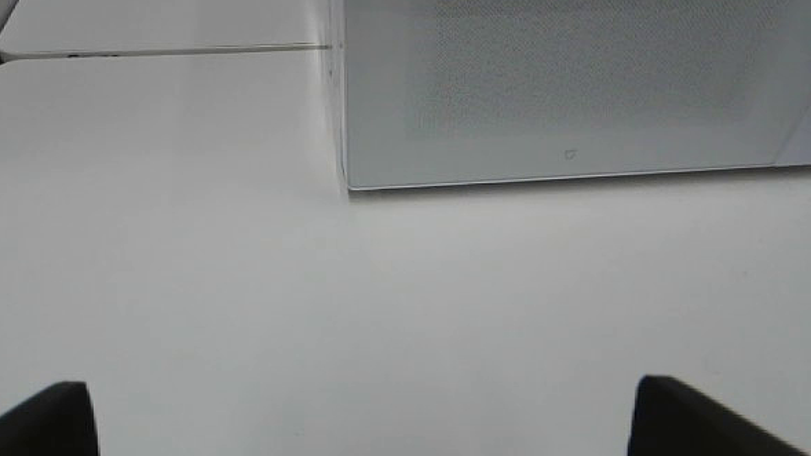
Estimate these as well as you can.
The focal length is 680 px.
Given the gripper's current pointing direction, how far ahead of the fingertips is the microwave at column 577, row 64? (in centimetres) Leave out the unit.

30.7

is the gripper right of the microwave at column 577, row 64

no

